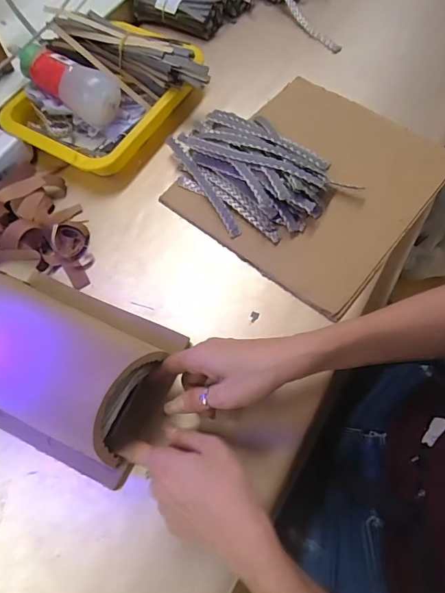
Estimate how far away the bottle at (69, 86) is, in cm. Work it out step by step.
Opposite edges: (19, 49), (118, 112)
Actual size ≈ 16.1 cm
Size in pixels = sqrt((118 - 19)^2 + (112 - 49)^2) = 117 px
Focal length ≈ 410 px
Distance from the camera = focal length * actual size / size in pixels = 410 * 16.1 / 117 = 56.4 cm
